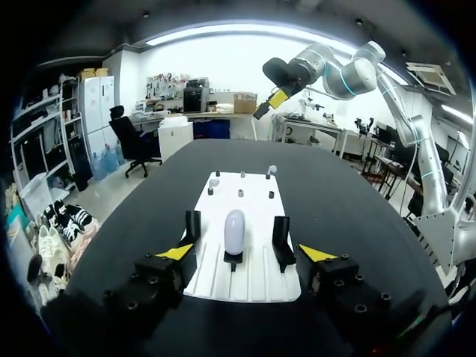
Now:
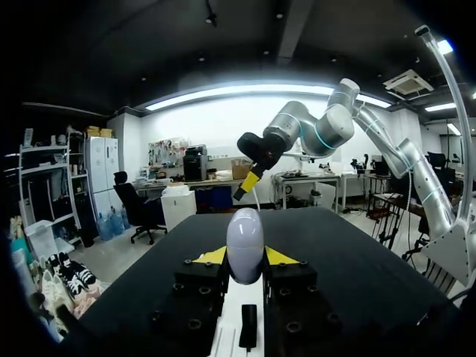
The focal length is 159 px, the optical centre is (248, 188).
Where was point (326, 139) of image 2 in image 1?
[350, 84]
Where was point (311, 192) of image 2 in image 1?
[310, 138]
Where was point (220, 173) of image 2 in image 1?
[221, 105]
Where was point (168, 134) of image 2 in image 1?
[168, 69]
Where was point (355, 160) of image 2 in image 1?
[359, 120]
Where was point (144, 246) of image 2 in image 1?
[138, 180]
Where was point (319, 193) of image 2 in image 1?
[318, 141]
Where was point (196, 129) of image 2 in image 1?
[199, 62]
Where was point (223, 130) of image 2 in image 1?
[228, 65]
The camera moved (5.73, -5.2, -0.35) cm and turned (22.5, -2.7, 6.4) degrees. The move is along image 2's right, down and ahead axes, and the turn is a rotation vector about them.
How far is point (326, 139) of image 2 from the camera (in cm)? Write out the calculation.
In image 1: (350, 84)
Lens distortion: too large to triangulate
Depth by eye ≈ 37.8 cm
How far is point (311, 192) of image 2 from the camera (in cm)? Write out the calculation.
In image 1: (310, 138)
Lens distortion: too large to triangulate
Depth by eye ≈ 306.0 cm
